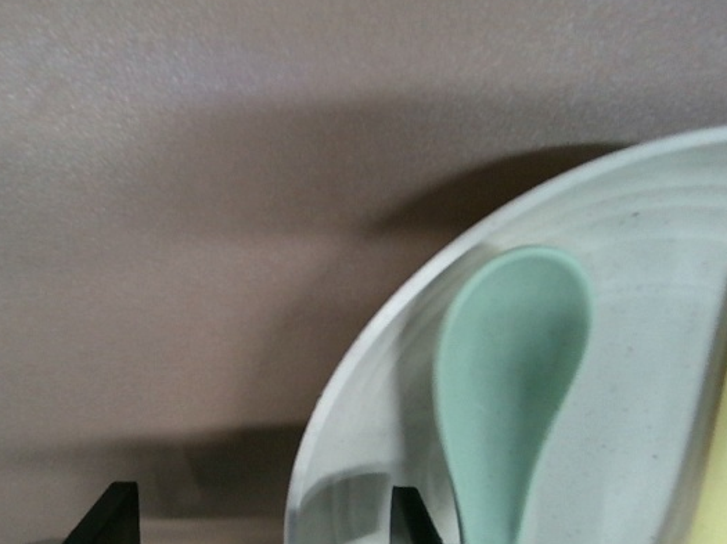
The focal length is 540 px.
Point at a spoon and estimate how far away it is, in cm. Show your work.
Position in the image: (513, 334)
Opposite edges: (457, 506), (543, 246)
Apparent span = sqrt((543 - 457)^2 + (506 - 246)^2) = 274 px
Actual span: about 7.2 cm
Depth = focal length * actual span / apparent span = 540 * 7.2 / 274 = 14.2 cm
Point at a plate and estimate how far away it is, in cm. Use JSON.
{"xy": [645, 213], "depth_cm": 13.3}
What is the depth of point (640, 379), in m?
0.149
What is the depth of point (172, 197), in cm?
13.0
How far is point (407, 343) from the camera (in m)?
0.140
